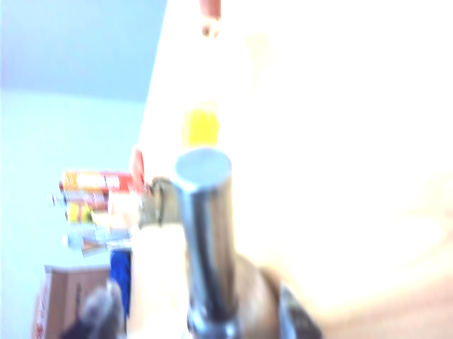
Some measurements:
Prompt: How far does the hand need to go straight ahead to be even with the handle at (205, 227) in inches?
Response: Roughly 0.6 inches

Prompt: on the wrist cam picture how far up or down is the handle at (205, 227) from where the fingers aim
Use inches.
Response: Up 0.5 inches

